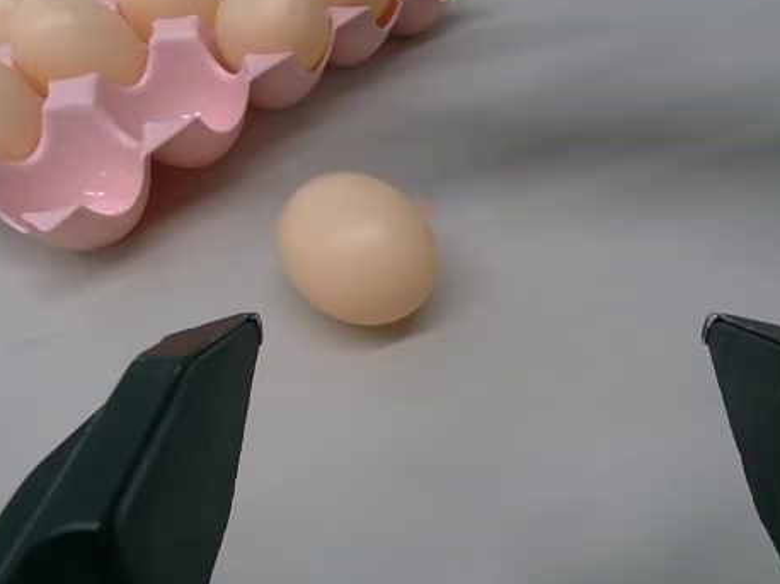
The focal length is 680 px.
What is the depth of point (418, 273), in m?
0.175
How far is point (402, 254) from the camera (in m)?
0.172
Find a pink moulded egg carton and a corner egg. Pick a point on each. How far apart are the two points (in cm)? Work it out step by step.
Pink moulded egg carton: pixel (171, 101), depth ≈ 24.2 cm
Corner egg: pixel (269, 12), depth ≈ 23.2 cm
Difference across the image ≈ 4.7 cm
Depth difference = 24.2 - 23.2 = 1.0 cm
Straight-line distance = sqrt(difference across the image^2 + depth difference^2) = sqrt(4.7^2 + 1.0^2) = 4.8 cm
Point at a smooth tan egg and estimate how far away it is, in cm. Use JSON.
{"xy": [65, 36], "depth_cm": 22.6}
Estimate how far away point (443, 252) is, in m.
0.209
